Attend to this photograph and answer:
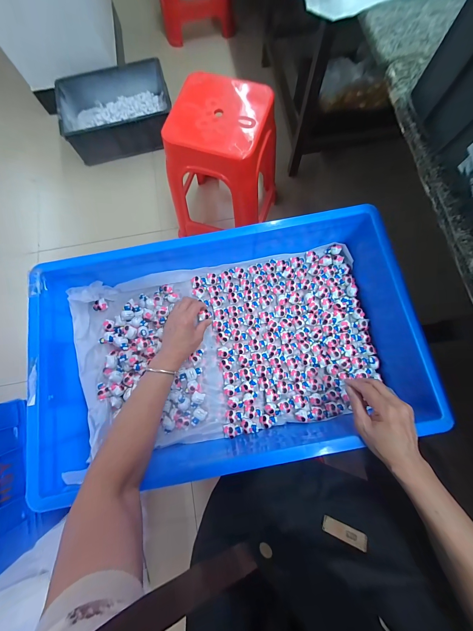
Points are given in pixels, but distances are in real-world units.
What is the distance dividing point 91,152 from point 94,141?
54 millimetres

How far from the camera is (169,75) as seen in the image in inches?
58.68

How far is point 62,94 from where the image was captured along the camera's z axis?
112.4 cm

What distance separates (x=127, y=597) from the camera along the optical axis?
0.182m

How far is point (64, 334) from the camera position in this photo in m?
0.449

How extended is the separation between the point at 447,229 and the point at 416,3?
42.4cm

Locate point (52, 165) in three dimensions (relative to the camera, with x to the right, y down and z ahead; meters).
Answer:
(-0.983, -0.801, 1.241)

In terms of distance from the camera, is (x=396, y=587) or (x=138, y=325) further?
(x=138, y=325)

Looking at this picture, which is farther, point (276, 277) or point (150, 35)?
point (150, 35)

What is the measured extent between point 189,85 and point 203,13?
1233mm

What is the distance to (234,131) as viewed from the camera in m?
0.664

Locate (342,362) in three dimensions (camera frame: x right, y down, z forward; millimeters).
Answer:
(212, 94, 465)

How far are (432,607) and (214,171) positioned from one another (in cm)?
96.2

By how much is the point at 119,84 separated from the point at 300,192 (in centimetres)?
111.5

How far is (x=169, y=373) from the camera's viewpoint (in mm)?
394

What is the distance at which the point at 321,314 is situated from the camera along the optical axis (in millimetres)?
496

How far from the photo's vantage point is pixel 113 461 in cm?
29.3

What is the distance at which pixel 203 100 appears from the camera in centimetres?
67.5

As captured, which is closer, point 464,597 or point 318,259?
point 464,597

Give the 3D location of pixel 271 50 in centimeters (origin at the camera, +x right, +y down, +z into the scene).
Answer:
(18.4, -139.0, 121.9)

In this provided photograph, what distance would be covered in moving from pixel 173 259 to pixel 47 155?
53.12 inches

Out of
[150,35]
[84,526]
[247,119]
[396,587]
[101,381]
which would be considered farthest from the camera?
[150,35]

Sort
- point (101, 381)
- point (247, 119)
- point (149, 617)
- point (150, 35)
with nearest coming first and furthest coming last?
point (149, 617) → point (101, 381) → point (247, 119) → point (150, 35)
